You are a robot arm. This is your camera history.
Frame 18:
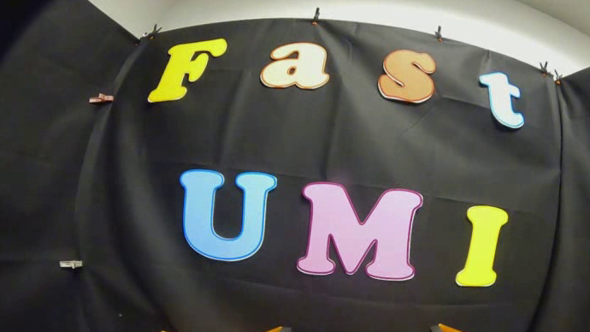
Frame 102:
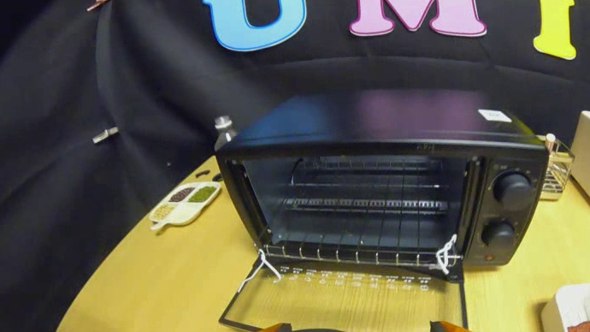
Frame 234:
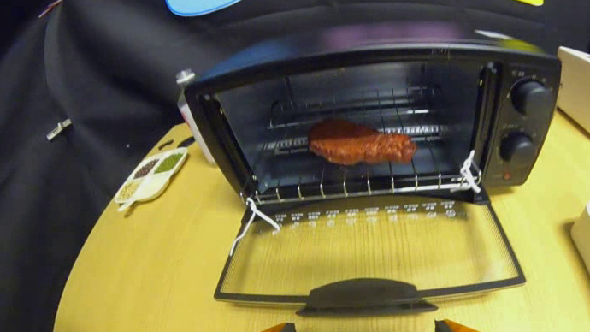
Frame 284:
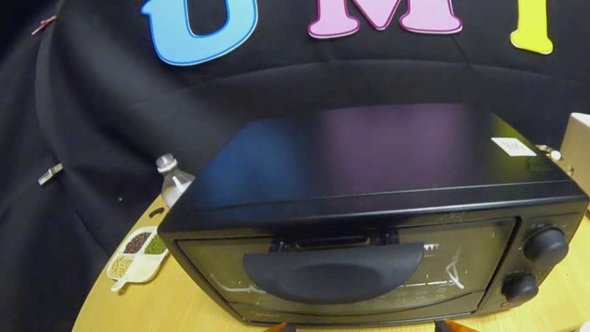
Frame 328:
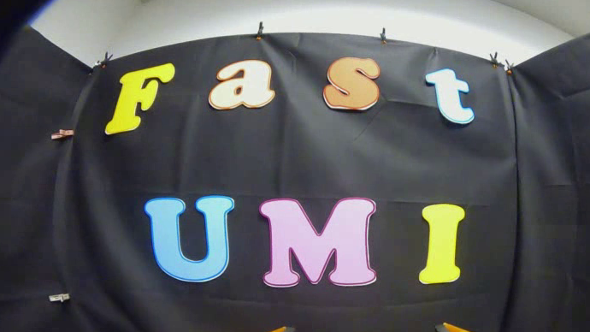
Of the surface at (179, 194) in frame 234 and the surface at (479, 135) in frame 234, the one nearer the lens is the surface at (479, 135) in frame 234.
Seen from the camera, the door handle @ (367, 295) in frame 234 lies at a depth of 19.5 centimetres.
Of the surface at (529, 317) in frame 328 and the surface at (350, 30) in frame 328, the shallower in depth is the surface at (529, 317) in frame 328.
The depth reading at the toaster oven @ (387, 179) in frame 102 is 43.5 centimetres.
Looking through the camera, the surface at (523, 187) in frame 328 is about 82.7 centimetres away.
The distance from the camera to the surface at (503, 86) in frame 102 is 58.1 centimetres.
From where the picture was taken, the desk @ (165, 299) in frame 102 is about 36.0 centimetres away.
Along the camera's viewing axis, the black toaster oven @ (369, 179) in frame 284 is 17.3 centimetres out.
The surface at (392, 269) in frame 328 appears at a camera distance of 78.2 centimetres.
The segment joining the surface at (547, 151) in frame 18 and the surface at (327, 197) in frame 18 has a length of 89.6 centimetres.
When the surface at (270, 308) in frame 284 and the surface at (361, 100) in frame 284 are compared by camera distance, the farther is the surface at (361, 100) in frame 284.
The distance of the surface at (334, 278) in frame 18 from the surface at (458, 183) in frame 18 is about 51.9 centimetres.
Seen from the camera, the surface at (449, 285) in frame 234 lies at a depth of 19.2 centimetres.
